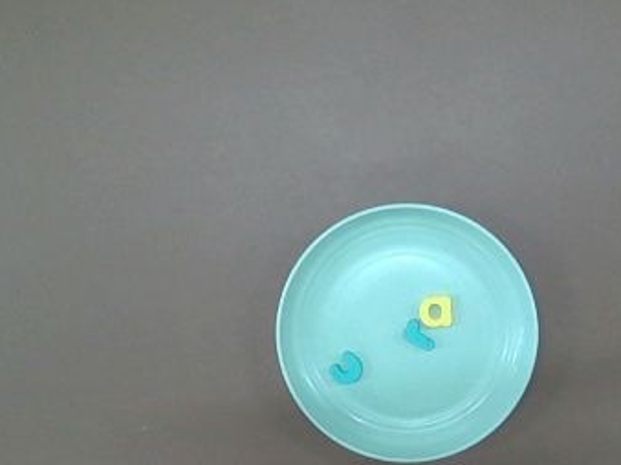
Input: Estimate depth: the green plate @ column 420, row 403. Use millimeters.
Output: ~559 mm
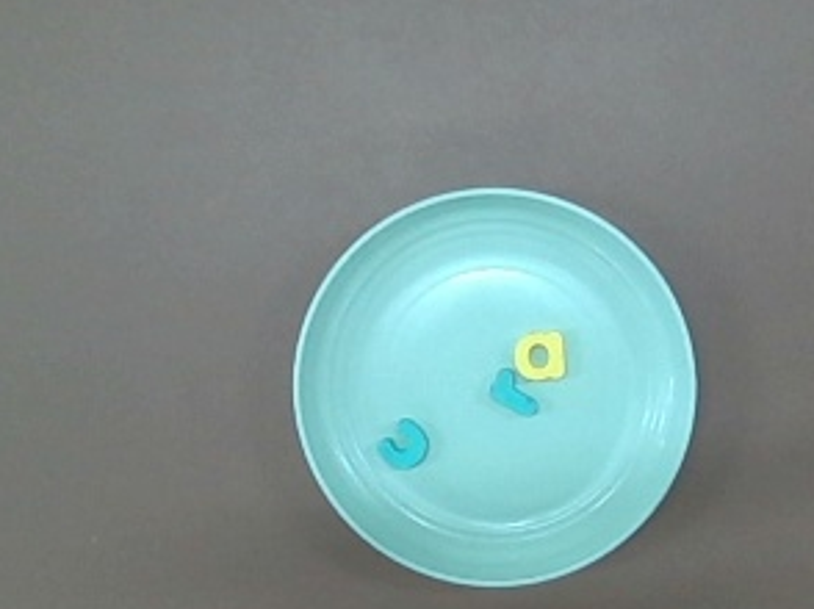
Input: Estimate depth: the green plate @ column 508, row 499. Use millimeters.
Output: ~553 mm
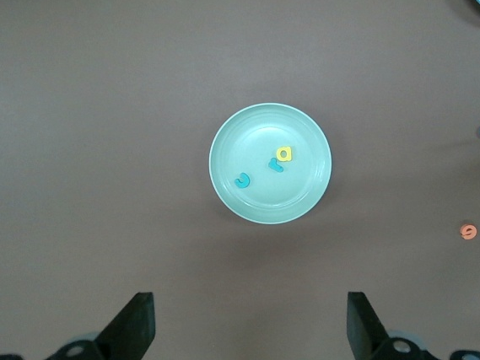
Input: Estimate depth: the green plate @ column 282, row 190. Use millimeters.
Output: ~552 mm
